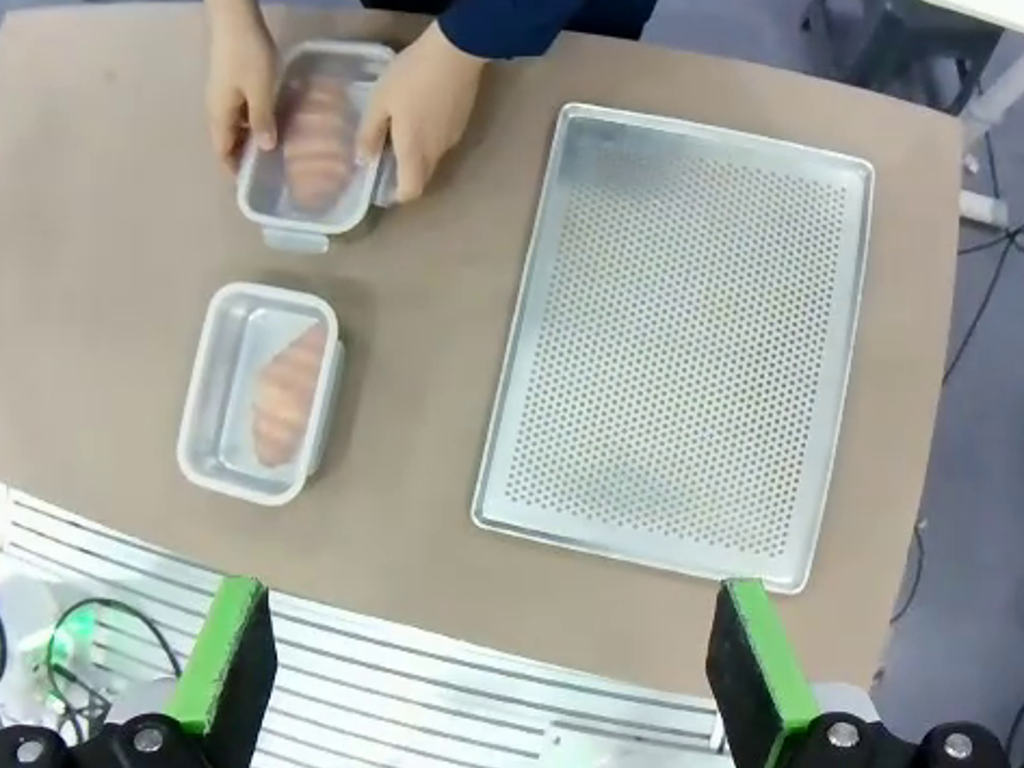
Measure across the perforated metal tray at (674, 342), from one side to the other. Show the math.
True span: about 31.2 cm
Edges: (516, 310), (848, 382)
Apparent span = sqrt((848 - 516)^2 + (382 - 310)^2) = 340 px
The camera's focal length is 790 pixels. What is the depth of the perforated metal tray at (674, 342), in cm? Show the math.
Distance from the camera = focal length * true span / apparent span = 790 * 31.2 / 340 = 72.5 cm
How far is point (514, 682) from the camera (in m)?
0.819
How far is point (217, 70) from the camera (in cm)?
65.9
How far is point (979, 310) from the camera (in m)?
1.478
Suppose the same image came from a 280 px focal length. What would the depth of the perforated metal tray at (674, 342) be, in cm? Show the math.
Distance from the camera = focal length * true span / apparent span = 280 * 31.2 / 340 = 25.7 cm
